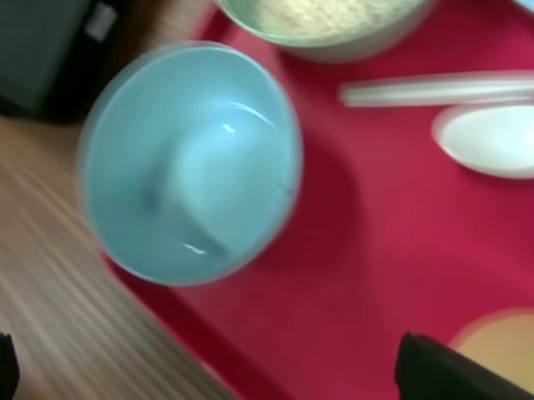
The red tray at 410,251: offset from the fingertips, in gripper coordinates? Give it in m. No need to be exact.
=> Right by 0.10 m, down by 0.04 m and forward by 0.11 m
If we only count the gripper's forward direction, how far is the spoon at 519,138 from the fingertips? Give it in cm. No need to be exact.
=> Roughly 11 cm
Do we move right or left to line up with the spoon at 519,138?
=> Right
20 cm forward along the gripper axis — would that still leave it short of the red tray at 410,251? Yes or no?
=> No
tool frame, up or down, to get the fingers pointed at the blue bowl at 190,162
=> Down
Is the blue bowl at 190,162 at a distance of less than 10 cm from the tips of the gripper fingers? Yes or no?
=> No
